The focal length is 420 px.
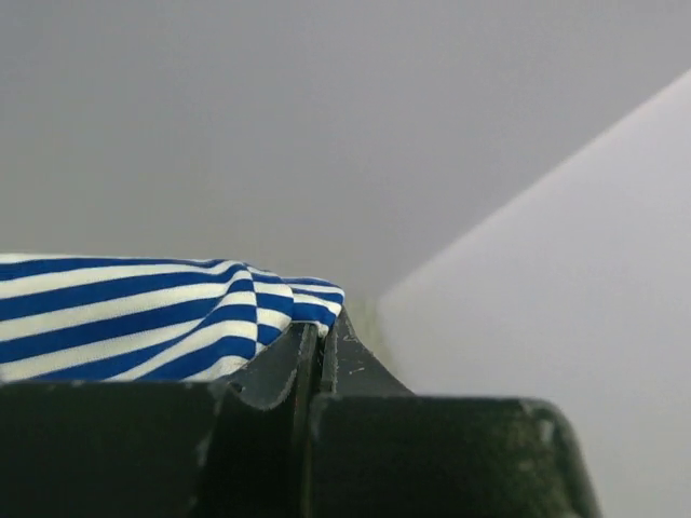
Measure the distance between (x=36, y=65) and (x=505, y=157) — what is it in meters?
0.588

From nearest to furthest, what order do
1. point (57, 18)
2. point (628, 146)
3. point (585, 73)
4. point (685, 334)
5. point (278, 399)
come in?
point (278, 399)
point (57, 18)
point (585, 73)
point (685, 334)
point (628, 146)

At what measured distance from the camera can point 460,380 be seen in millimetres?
823

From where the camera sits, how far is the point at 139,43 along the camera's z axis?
1.083ft

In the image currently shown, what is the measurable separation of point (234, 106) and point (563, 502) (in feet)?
1.425

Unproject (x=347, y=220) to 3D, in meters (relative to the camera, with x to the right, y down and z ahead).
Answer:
(0.005, -0.064, 0.659)

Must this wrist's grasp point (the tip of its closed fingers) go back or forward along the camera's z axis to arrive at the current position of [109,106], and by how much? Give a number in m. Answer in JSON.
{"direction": "forward", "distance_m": 0.217}

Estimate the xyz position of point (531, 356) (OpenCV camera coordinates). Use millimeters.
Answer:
(328, 166, 735)

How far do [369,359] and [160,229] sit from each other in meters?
0.495

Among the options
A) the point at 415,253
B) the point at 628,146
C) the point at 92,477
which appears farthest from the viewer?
the point at 415,253

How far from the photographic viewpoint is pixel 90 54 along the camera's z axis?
32.5 cm

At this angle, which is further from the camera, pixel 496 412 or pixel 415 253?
pixel 415 253

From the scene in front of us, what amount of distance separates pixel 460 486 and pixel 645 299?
74.3cm

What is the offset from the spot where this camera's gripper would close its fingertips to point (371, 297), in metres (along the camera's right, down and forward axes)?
(0.071, 0.064, 0.829)

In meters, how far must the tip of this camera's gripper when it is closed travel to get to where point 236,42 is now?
0.302

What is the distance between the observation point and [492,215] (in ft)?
2.634

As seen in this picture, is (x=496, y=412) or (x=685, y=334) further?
(x=685, y=334)

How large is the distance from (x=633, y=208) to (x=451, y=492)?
761mm

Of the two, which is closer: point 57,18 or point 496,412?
point 496,412

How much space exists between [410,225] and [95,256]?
0.484 meters

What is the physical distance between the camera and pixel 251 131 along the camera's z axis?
0.443m

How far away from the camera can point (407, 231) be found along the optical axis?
758mm

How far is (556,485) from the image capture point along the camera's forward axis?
0.029 m

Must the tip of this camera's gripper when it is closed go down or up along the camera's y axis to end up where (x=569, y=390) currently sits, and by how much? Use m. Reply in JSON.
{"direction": "down", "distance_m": 0.193}

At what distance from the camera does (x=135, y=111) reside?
0.379 meters

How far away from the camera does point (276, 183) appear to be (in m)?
0.528

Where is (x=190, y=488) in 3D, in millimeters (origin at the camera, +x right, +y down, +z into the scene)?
(-11, 17, 31)
